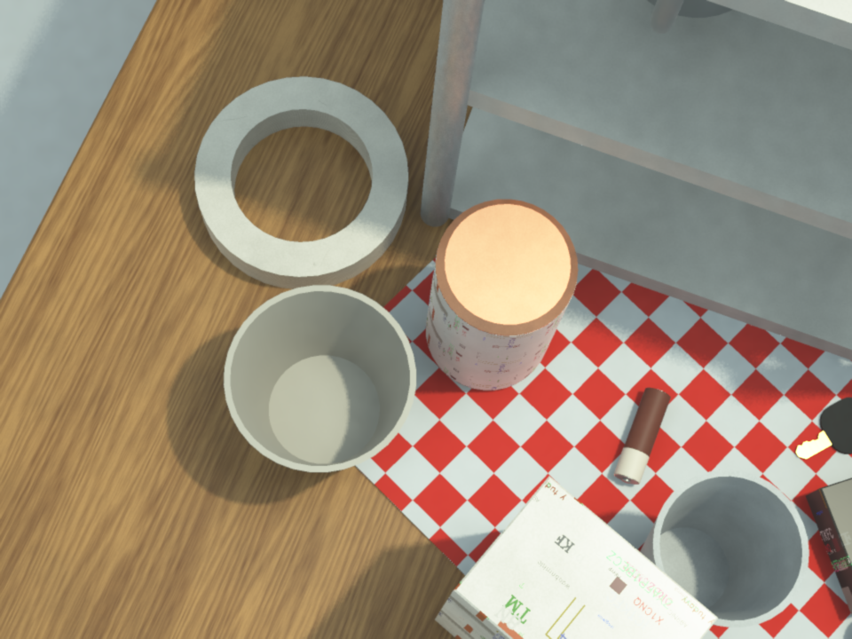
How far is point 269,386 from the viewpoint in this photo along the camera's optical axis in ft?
2.55

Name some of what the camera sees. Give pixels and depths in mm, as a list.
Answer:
- can (499,292): 681 mm
- battery (642,436): 776 mm

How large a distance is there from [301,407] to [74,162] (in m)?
0.19

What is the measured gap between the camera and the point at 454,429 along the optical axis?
78.7cm

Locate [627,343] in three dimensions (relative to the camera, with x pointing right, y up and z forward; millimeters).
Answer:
(108, -13, 803)

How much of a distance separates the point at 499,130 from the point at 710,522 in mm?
238

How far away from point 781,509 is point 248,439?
25.0 centimetres

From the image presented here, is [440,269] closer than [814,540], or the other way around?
[440,269]

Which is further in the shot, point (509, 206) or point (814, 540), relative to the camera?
point (814, 540)

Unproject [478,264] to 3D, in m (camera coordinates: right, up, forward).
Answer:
(0.024, 0.025, 0.684)

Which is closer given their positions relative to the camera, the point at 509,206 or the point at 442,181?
the point at 509,206

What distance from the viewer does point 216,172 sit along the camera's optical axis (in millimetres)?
797

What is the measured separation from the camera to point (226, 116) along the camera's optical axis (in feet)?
2.64

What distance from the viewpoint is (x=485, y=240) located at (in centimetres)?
68.7

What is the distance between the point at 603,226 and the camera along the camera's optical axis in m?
0.80

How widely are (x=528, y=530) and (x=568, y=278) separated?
0.433ft

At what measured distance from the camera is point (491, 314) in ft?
2.22

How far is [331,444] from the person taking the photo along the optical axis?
778mm
